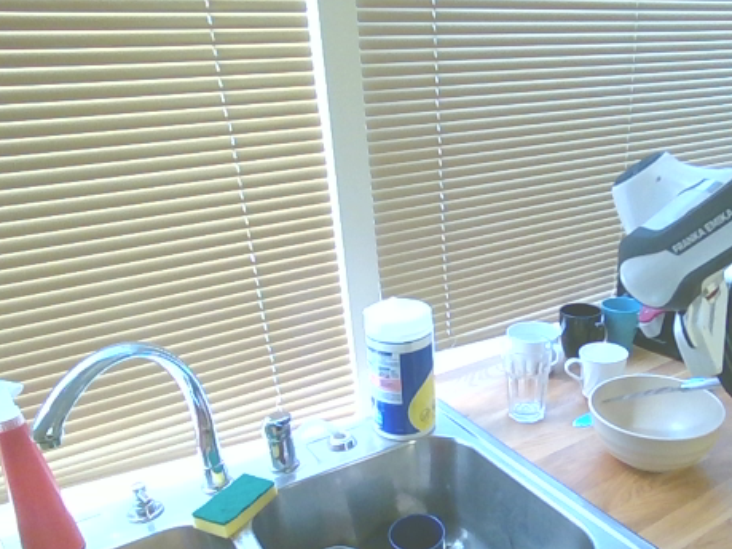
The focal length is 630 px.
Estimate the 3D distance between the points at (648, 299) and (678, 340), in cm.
11.9
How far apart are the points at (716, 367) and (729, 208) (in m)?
0.277
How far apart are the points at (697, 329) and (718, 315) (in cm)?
8.8
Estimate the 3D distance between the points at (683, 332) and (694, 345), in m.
0.025
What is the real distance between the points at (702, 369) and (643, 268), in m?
0.190
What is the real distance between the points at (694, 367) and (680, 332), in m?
0.048
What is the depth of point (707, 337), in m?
0.738
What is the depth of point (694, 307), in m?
0.757
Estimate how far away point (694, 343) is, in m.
0.743
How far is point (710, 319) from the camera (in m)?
0.777
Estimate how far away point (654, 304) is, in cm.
66.5
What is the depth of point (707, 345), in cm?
73.8
